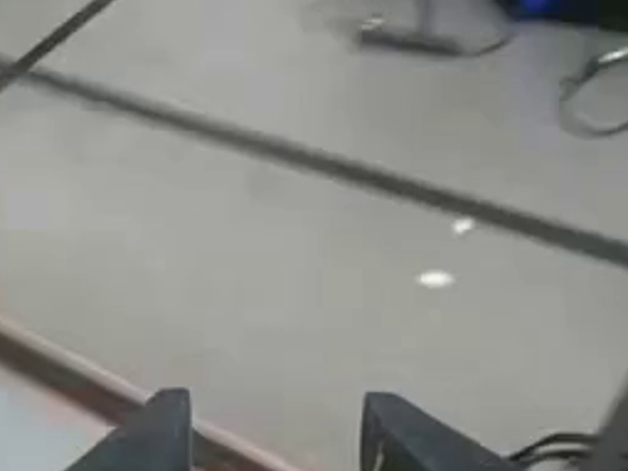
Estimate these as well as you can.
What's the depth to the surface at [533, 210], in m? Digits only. 1.81
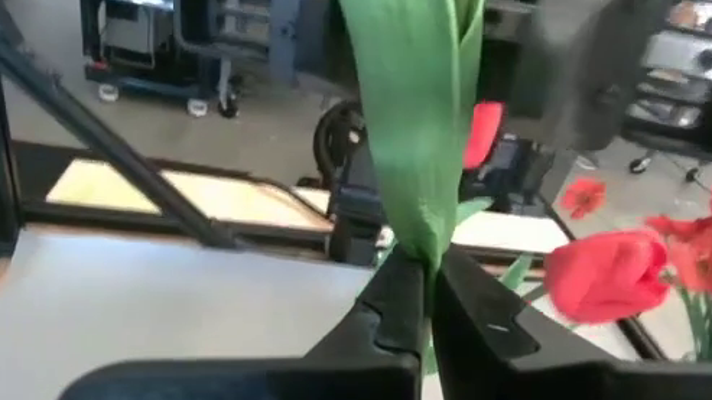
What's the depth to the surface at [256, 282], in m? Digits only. 0.50
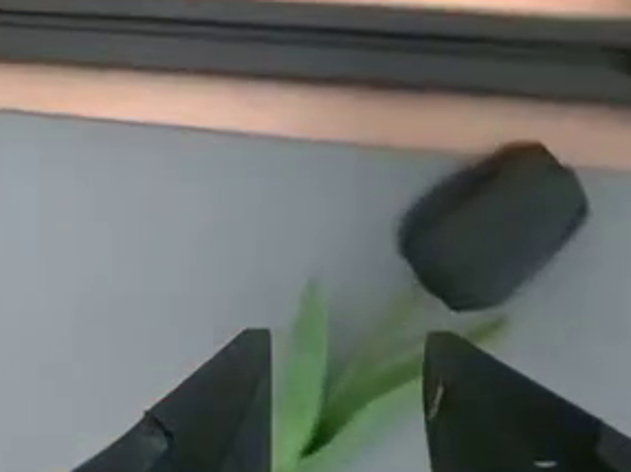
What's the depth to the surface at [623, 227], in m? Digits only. 0.19
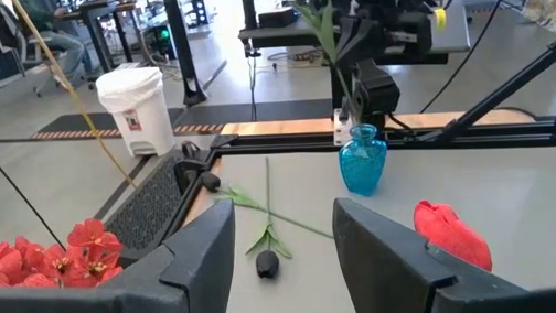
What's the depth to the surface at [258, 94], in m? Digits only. 3.34
